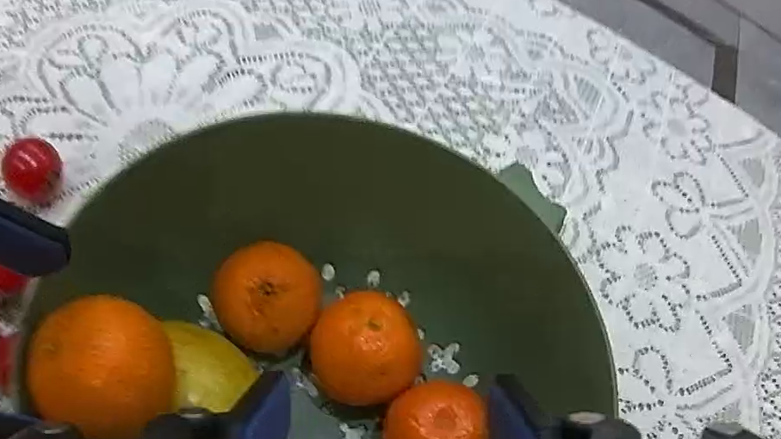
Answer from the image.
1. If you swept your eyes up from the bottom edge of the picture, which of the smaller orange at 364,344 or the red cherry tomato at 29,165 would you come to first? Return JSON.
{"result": "the smaller orange"}
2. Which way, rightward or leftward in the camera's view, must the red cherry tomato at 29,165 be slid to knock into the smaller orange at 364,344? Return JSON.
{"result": "rightward"}
